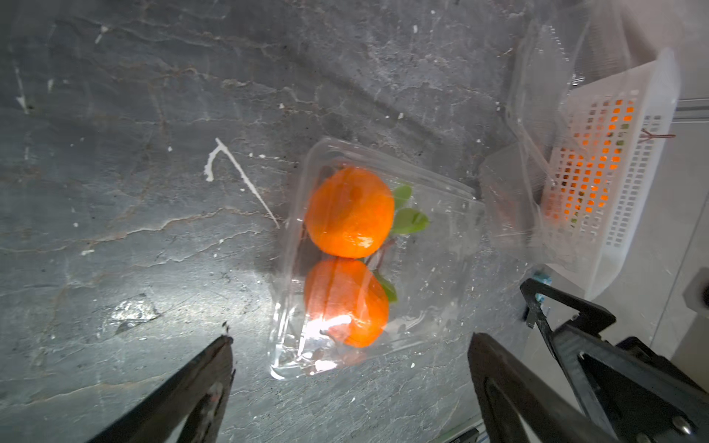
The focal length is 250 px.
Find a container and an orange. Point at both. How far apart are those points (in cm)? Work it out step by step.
Container: pixel (422, 262), depth ~ 29.9 cm
Orange: pixel (350, 208), depth ~ 15.2 cm
Difference across the image ~ 10.3 cm
Depth difference = 29.9 - 15.2 = 14.7 cm
Straight-line distance = sqrt(difference across the image**2 + depth difference**2) = sqrt(10.3**2 + 14.7**2) = 17.9 cm
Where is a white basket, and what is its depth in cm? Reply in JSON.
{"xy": [594, 199], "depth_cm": 37.4}
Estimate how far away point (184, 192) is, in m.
0.15
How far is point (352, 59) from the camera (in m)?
0.19
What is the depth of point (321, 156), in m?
0.19
